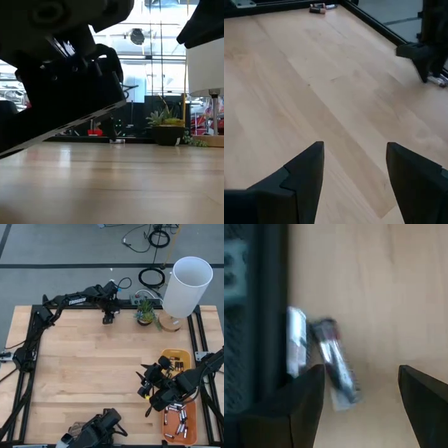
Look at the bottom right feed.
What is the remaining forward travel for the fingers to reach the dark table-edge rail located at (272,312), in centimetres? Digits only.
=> 0.5
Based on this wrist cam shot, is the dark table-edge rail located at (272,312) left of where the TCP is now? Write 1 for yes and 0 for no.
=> 1
